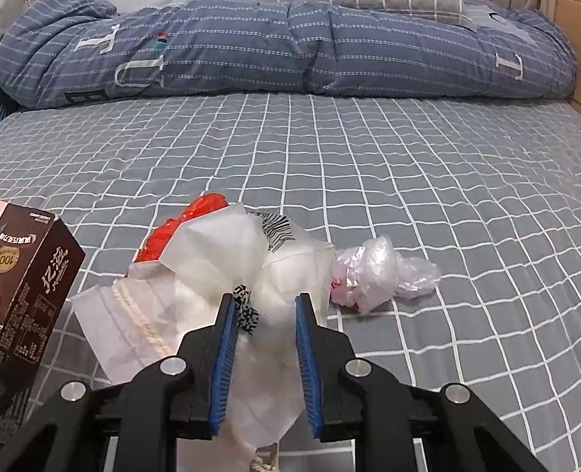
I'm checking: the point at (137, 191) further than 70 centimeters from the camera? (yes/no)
No.

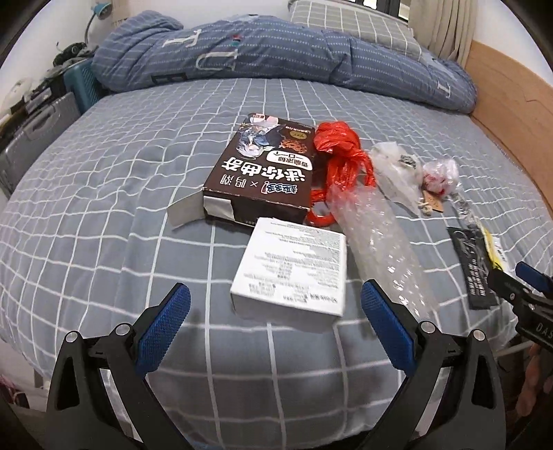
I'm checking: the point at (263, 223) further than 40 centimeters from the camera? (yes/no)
No.

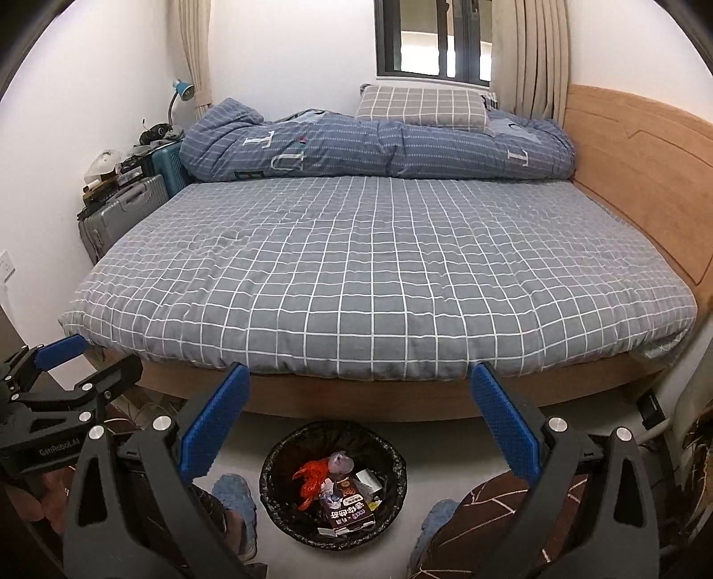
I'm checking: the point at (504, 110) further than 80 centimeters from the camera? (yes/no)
Yes.

